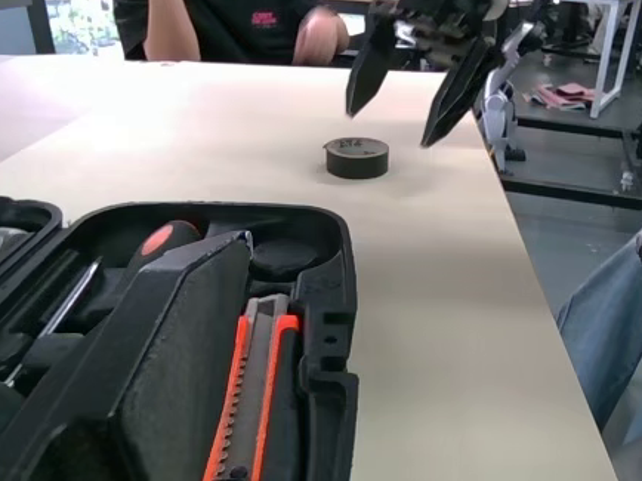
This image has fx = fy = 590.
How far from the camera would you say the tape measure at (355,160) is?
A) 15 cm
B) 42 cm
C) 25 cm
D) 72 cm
B
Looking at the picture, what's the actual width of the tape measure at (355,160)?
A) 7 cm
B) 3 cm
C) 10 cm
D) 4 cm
D
